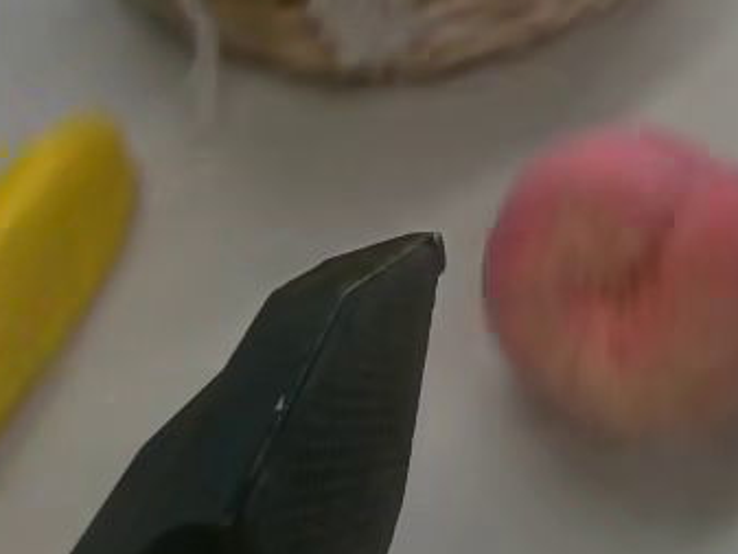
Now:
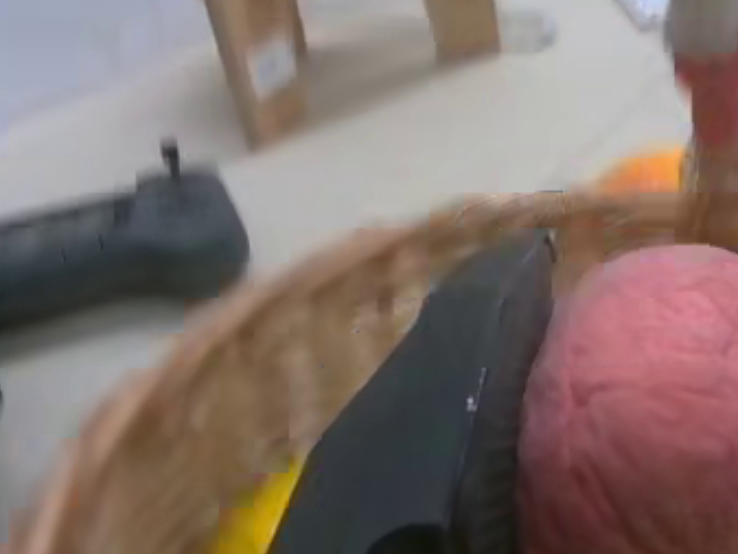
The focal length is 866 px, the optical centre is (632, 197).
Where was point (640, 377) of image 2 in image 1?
moved
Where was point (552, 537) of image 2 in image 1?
moved
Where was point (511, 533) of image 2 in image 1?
on the gripper
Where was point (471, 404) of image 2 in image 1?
on the gripper
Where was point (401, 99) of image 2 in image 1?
out of view
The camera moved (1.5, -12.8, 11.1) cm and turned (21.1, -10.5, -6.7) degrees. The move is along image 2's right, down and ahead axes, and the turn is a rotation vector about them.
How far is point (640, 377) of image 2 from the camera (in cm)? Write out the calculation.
Same point in image 1: it moved, so can't triangulate
Depth by eye ≈ 7.1 cm
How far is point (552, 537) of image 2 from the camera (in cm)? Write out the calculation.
Same point in image 1: it moved, so can't triangulate
Depth by eye ≈ 7.0 cm
